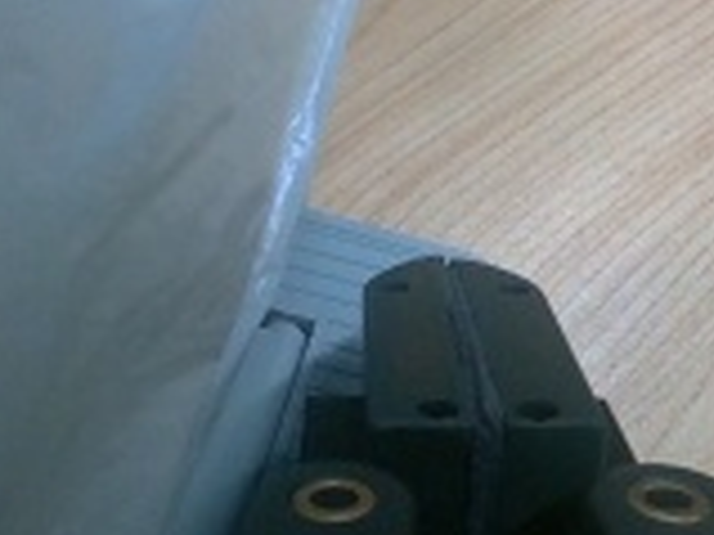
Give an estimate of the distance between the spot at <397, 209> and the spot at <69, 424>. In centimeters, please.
6.1
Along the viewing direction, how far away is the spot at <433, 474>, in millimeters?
78
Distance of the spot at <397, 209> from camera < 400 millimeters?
Yes.
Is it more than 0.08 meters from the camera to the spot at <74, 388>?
Yes.
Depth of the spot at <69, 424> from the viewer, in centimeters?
11.7
